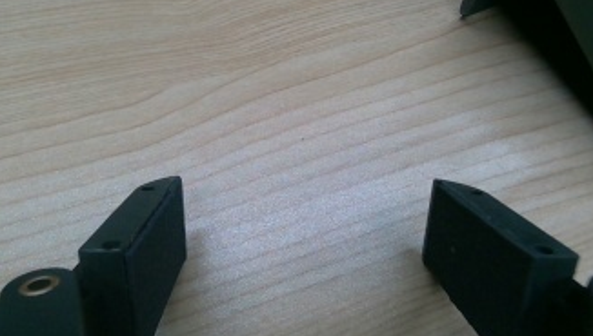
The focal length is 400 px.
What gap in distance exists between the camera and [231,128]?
12.7cm

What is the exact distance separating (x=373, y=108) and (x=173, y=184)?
0.076m

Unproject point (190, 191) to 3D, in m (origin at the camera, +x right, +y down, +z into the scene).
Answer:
(-0.032, 0.007, 0.115)

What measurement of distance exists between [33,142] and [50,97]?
0.019m

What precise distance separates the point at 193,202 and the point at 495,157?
0.094 metres

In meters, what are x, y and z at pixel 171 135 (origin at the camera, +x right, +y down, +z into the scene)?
(-0.040, -0.010, 0.124)

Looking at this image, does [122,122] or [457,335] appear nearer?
[457,335]

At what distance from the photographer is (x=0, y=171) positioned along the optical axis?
0.112 metres

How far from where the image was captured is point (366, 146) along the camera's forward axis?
12.7 cm

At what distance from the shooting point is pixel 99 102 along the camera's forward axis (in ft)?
0.422

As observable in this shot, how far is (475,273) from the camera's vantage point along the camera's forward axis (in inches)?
2.95

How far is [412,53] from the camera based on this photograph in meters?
0.150

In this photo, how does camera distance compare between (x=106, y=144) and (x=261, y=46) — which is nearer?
(x=106, y=144)

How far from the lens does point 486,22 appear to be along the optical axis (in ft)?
0.530

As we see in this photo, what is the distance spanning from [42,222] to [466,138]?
0.429ft

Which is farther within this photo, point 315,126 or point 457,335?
point 315,126

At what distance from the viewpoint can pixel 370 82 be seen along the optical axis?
0.141 metres

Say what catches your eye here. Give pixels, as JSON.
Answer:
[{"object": "basket", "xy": [573, 48]}]
